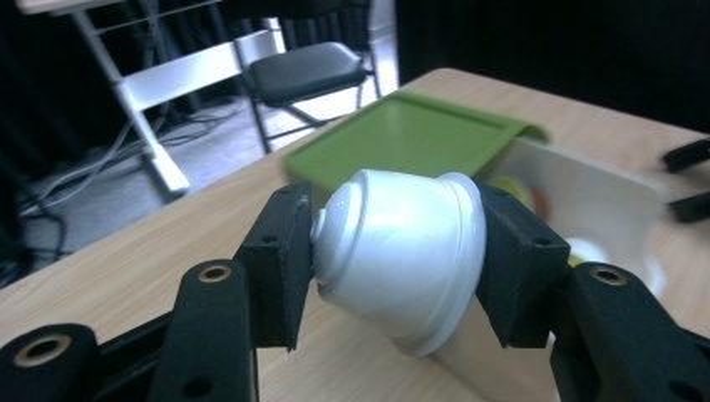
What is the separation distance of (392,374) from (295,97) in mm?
883

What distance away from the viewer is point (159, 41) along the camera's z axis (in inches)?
62.16

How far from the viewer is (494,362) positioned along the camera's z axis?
20.7 cm

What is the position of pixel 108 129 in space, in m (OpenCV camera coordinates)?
(-1.131, -0.325, 1.658)

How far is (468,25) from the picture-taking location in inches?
32.60

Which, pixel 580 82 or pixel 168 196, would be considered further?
pixel 168 196

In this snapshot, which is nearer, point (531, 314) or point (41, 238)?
point (531, 314)

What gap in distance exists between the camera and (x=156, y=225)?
16.51 inches

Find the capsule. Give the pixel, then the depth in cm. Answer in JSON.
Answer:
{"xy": [402, 255], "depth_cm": 7.9}

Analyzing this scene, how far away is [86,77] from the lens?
1.529 m

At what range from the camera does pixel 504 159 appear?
29.0 centimetres

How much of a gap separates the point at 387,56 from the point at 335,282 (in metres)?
1.984

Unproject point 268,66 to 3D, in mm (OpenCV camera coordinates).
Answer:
(-266, -423, 1139)

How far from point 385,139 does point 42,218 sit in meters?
1.621

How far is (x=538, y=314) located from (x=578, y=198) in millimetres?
228

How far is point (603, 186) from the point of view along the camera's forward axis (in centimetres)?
25.2

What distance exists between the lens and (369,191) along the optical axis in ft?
0.273

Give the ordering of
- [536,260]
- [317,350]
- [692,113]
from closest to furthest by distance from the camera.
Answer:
[536,260], [317,350], [692,113]
